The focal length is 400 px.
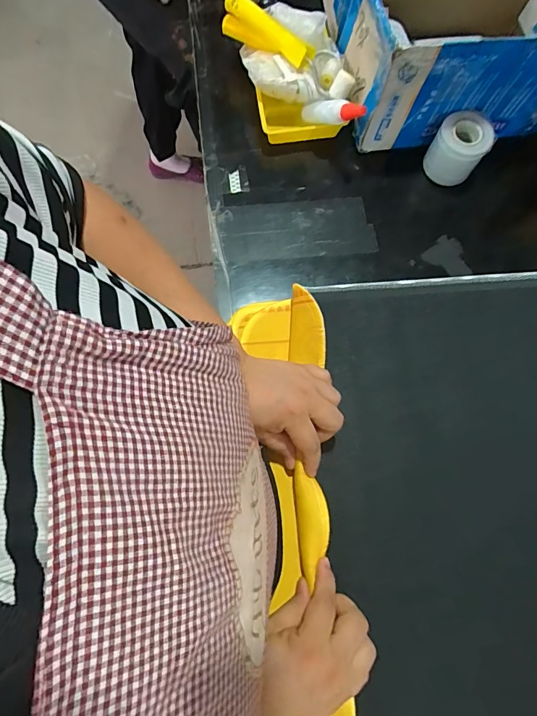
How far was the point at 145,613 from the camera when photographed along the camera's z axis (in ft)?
0.535

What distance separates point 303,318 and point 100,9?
69.51 inches

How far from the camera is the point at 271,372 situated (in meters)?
0.393

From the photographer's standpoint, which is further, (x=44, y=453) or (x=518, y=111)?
(x=518, y=111)

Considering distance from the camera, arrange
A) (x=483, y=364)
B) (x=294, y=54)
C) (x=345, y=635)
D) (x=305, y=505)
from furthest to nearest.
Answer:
(x=294, y=54)
(x=483, y=364)
(x=305, y=505)
(x=345, y=635)

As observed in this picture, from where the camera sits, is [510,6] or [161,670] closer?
[161,670]

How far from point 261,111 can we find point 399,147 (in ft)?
0.660

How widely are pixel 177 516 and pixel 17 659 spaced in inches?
2.84

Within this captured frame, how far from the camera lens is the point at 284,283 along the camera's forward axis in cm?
52.8

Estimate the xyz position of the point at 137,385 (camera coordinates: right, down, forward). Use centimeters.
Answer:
(-6.1, 1.3, 18.7)

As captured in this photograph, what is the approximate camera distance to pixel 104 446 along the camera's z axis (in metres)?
0.166

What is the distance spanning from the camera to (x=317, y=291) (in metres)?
0.479

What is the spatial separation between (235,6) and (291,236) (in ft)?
1.006

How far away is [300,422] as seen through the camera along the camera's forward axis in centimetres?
37.0

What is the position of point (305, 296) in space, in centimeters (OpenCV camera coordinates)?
(3.9, -6.6, 42.8)

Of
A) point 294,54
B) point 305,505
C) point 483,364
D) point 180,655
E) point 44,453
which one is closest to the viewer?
point 44,453

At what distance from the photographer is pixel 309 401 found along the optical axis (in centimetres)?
38.3

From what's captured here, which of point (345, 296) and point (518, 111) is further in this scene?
point (518, 111)

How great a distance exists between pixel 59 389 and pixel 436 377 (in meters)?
0.411

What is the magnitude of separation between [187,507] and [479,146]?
0.550 m

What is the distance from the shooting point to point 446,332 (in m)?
0.473

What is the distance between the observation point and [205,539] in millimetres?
200

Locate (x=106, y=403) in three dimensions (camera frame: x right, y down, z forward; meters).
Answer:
(-0.069, 0.020, 0.172)
